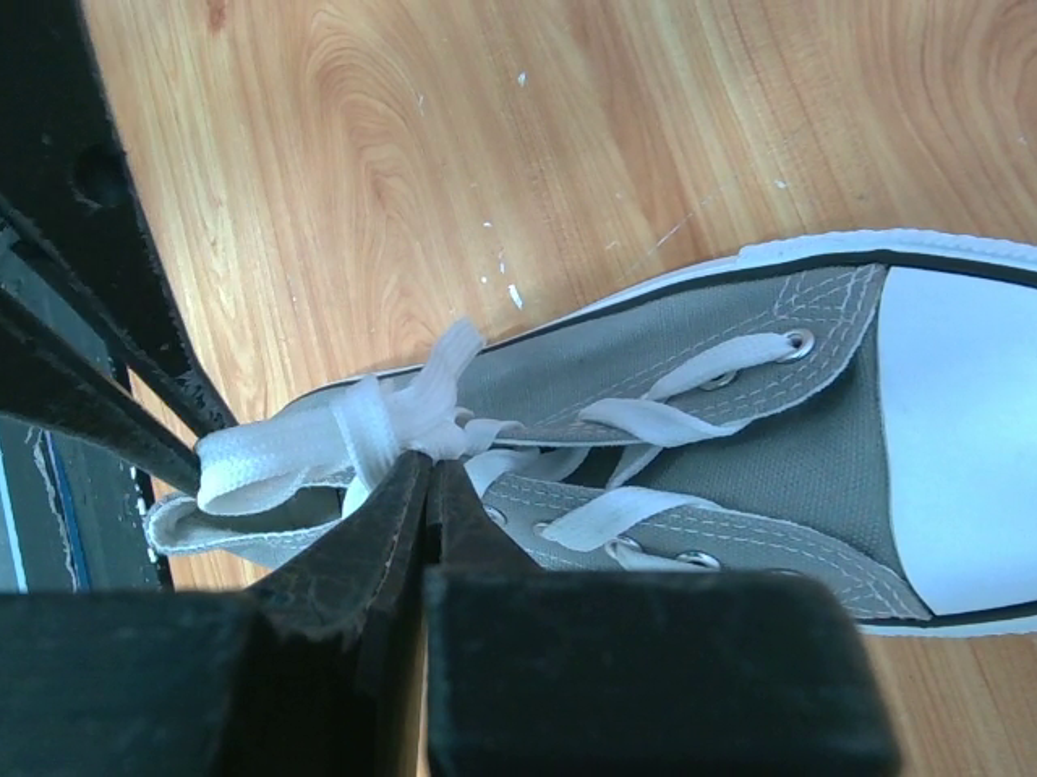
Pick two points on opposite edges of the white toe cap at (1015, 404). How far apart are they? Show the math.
Real size: about 6.0 cm
Opposite edges: (1015, 285), (1015, 604)
Size in pixels = 604 - 285 = 319 px
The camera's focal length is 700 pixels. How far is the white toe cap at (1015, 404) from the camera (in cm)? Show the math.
Distance = focal length * real size / size in pixels = 700 * 6.0 / 319 = 13.2 cm
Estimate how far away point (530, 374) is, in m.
0.189
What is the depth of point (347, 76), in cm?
26.4
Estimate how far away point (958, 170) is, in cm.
16.4
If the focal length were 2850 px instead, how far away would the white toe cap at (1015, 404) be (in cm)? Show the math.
Distance = focal length * real size / size in pixels = 2850 * 6.0 / 319 = 53.6 cm
